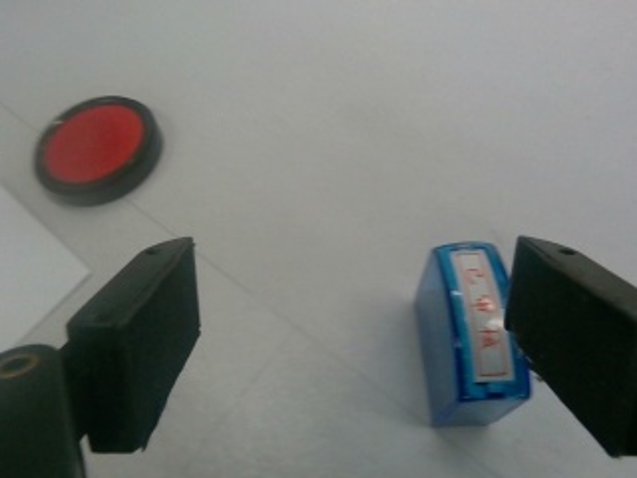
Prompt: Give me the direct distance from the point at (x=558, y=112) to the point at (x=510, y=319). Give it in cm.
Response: Just about 15.3 centimeters.

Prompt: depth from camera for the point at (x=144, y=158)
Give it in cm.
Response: Looks like 22.4 centimeters.

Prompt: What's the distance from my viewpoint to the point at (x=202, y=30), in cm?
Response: I'd estimate 28.9 centimeters.

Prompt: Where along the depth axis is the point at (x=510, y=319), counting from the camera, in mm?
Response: Roughly 116 millimeters from the viewpoint.

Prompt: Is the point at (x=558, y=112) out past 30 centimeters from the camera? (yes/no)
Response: no

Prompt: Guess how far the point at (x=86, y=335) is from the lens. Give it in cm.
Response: Somewhere near 6.4 centimeters.

